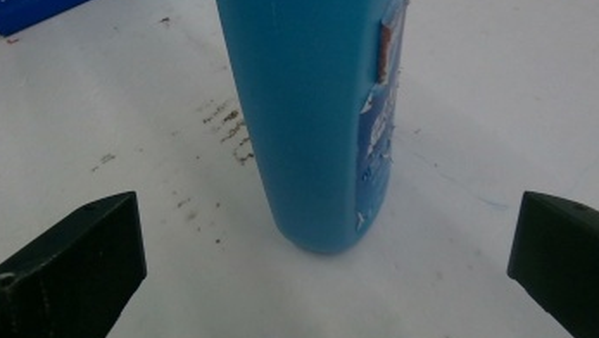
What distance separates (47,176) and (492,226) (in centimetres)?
24.8

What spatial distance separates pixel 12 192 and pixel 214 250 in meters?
0.136

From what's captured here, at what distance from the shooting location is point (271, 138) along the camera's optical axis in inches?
4.57

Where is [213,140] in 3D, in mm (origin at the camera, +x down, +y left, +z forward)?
(-17, 52, 226)

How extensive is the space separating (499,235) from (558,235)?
10.2 cm

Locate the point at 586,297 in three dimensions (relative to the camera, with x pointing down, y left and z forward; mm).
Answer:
(26, -58, 75)

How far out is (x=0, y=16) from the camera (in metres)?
0.310

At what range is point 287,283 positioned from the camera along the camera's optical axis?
17.0 centimetres

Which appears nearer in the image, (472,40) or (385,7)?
(385,7)

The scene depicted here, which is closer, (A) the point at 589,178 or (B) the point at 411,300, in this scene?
(B) the point at 411,300

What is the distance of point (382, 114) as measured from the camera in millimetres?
123

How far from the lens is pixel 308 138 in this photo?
11.1cm

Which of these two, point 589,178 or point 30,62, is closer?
point 589,178

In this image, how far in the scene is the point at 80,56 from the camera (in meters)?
0.293

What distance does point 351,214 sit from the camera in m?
0.148

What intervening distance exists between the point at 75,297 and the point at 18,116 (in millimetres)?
252

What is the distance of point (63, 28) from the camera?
1.051 feet
